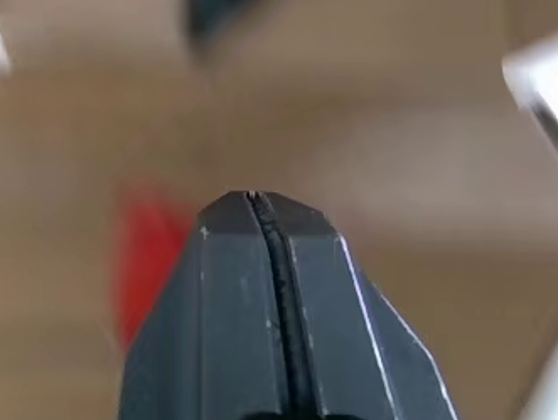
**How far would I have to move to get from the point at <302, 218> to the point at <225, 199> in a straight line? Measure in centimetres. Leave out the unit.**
1.2

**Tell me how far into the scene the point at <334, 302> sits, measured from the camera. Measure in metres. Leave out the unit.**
0.067

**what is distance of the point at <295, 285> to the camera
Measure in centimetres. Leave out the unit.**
6.8

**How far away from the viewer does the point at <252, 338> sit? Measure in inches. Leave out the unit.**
2.4

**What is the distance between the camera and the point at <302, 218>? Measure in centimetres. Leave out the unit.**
8.1

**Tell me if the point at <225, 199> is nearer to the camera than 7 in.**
Yep

